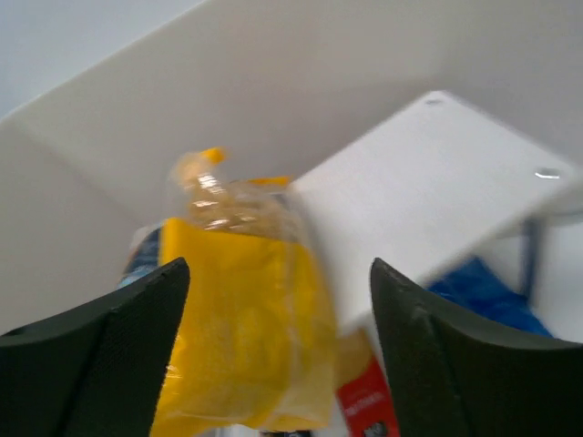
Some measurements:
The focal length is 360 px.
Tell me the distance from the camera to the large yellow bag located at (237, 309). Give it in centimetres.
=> 25.0 centimeters
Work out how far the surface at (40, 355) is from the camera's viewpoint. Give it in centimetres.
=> 6.3 centimeters
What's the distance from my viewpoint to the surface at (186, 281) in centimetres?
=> 14.9 centimeters
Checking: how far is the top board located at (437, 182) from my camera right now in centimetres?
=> 36.2 centimeters
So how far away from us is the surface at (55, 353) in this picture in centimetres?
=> 6.7 centimeters
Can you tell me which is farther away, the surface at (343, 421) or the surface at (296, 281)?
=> the surface at (343, 421)
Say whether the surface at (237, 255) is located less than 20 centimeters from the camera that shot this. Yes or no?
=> no
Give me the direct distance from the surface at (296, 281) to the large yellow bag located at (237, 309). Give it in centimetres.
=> 5.7 centimeters
